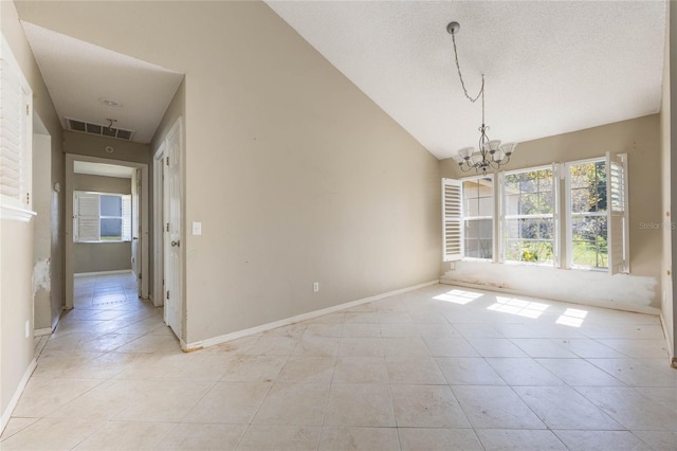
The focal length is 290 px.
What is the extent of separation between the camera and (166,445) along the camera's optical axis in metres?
1.49

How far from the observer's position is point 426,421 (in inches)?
66.1

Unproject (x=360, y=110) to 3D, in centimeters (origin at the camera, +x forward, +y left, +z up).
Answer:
(424, -32, 167)

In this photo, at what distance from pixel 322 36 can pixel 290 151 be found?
4.79 feet

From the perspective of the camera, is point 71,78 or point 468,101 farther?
point 468,101

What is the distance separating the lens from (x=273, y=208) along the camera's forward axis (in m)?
3.25

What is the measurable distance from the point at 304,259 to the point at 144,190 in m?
2.87

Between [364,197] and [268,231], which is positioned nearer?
[268,231]

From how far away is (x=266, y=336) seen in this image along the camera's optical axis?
3.01 meters

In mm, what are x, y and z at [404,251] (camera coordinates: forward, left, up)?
(4957, -1124, -441)

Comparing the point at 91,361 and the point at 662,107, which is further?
the point at 662,107

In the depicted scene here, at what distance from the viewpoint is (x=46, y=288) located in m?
3.04

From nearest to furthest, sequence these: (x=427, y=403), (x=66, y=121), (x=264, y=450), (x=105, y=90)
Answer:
(x=264, y=450) < (x=427, y=403) < (x=105, y=90) < (x=66, y=121)

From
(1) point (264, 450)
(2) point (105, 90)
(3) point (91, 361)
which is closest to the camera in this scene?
(1) point (264, 450)

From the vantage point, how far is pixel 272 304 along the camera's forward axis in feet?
10.6

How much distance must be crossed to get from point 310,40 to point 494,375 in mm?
3986

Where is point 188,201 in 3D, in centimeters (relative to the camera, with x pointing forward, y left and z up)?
(266, 137, 22)

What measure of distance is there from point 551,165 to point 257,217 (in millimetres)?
4375

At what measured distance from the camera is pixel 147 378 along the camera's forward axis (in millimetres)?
2176

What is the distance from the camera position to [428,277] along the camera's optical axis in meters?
5.50

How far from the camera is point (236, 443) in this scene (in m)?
1.51

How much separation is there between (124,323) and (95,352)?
827mm

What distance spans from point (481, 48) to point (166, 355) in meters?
4.37
